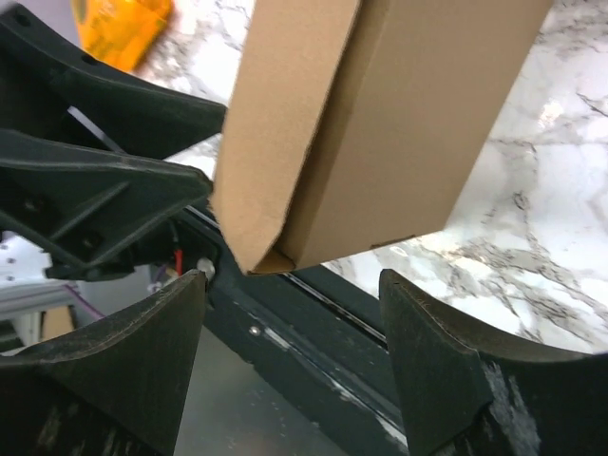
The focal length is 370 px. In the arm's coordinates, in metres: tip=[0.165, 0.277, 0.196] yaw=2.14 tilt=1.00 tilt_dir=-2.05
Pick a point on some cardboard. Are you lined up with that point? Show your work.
Cardboard: at (366, 104)
Going straight down, the gripper lands at: (291, 279)
Gap right in the image ≈ 0.031 m
Gap up in the image ≈ 0.065 m
Image right, in the arm's axes = (cos(yaw), sin(yaw)) = (cos(2.14), sin(2.14)) = (-0.539, 0.842)
Image up, in the arm's axes = (-sin(yaw), cos(yaw)) = (-0.842, -0.539)
Move = gap right * image right + gap up * image up = 0.031 * (-0.539, 0.842) + 0.065 * (-0.842, -0.539) = (-0.071, -0.009) m
Target = tip + move = (0.165, 0.277) + (-0.071, -0.009) = (0.094, 0.268) m
Length of the move = sqrt((-0.071)^2 + (-0.009)^2) = 0.072 m
Lined up (within 0.02 m)? 0.072 >= 0.02, so no
